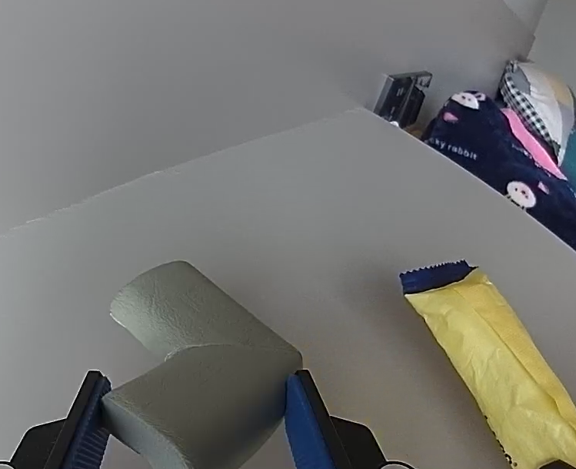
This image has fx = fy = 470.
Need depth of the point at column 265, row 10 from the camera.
It's 28.1 cm away.

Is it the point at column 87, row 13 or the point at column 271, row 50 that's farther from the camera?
It would be the point at column 271, row 50.

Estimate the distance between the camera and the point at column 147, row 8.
The camera is 20.5 cm from the point at column 147, row 8.

